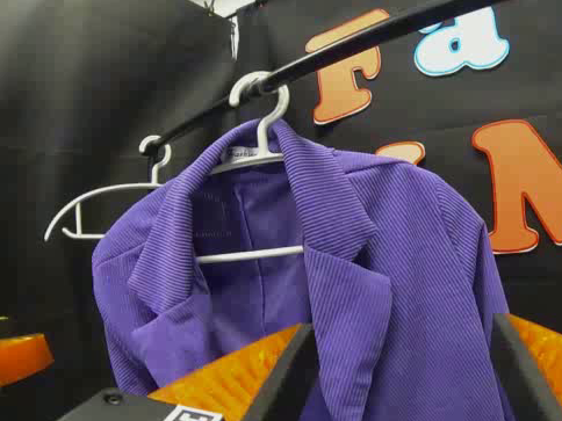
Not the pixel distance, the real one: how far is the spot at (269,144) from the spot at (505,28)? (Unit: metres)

~0.755 m

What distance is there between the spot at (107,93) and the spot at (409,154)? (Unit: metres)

~0.826 m

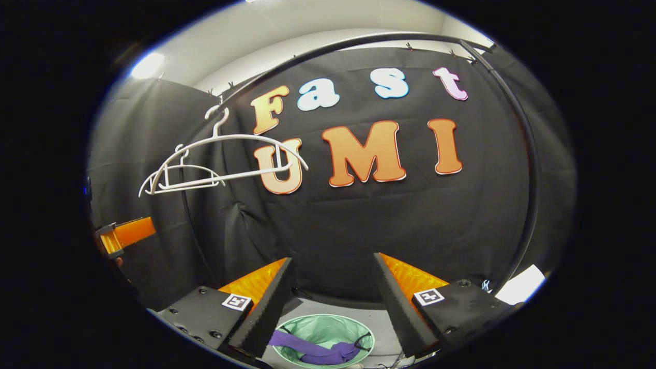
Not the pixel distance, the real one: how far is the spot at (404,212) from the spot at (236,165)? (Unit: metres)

~1.064 m

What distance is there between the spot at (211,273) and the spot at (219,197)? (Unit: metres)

~0.550 m

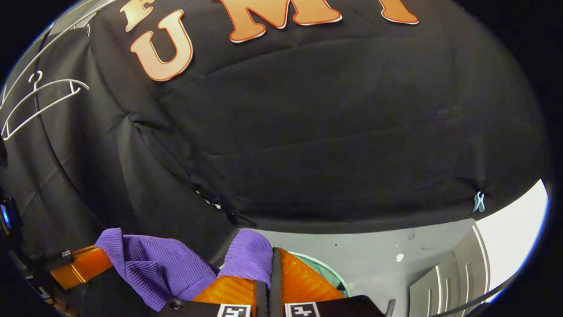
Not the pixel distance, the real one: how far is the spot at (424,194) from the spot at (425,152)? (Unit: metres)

~0.314 m

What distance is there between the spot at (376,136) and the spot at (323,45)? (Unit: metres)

~0.415 m

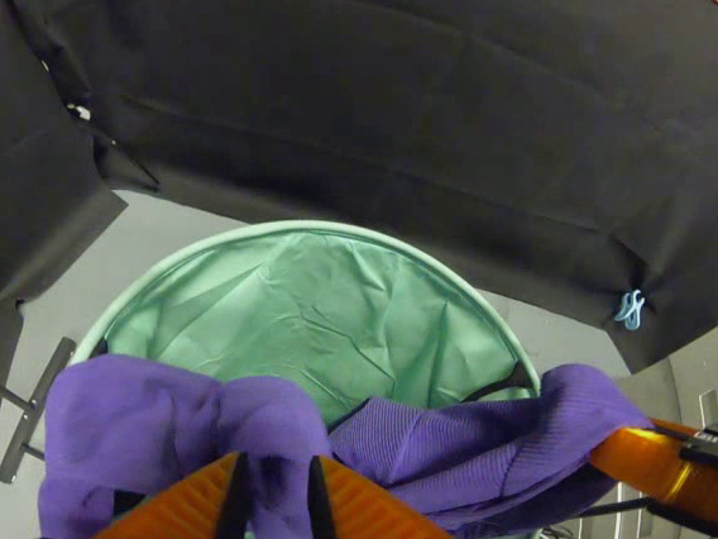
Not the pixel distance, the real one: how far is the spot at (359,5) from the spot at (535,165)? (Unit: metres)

~0.439 m

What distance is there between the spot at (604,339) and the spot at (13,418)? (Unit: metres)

~1.554 m

